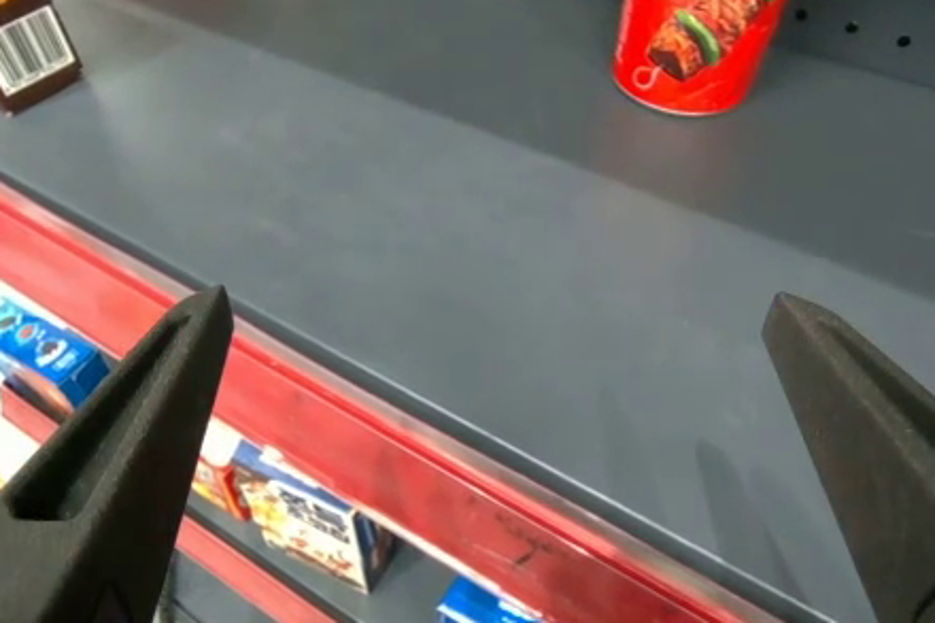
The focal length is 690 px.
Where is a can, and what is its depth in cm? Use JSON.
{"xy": [704, 1], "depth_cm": 26.8}
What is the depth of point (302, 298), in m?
0.23
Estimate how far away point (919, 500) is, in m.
0.08
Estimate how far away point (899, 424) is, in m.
0.09
